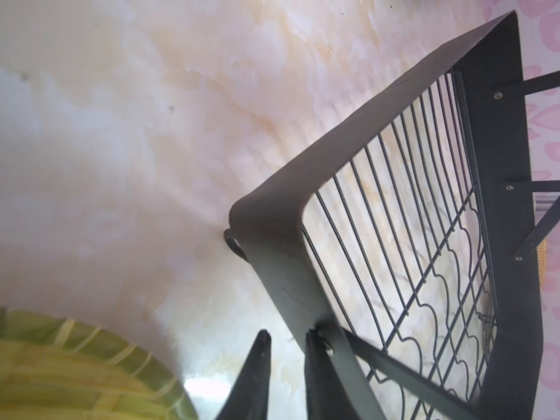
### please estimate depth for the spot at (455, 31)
0.282 metres

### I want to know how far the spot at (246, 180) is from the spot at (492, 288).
0.389 metres

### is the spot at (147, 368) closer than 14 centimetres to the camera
Yes

